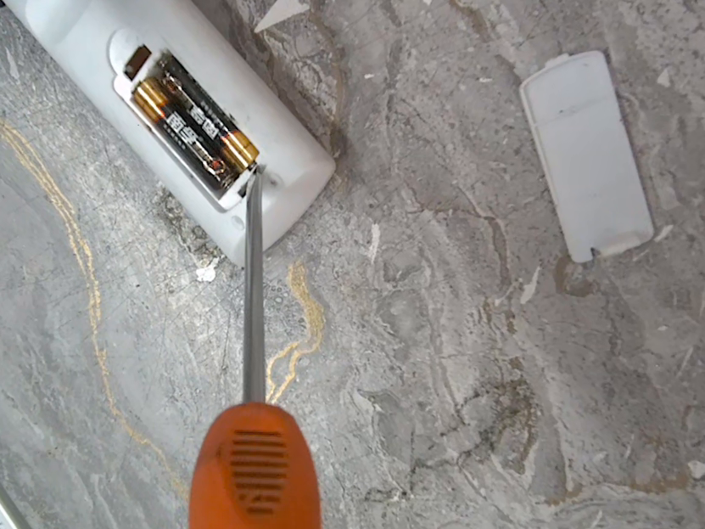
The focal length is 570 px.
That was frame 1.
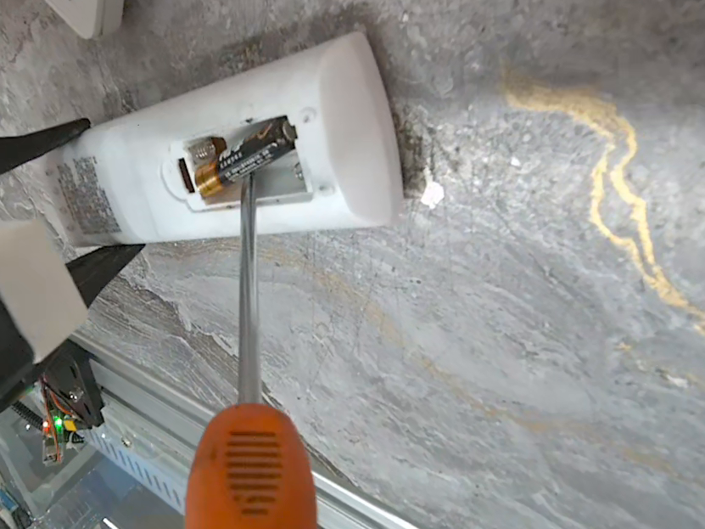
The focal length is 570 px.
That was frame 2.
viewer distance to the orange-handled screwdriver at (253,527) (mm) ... 79
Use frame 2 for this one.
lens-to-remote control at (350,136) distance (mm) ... 154
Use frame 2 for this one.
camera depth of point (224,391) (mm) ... 292
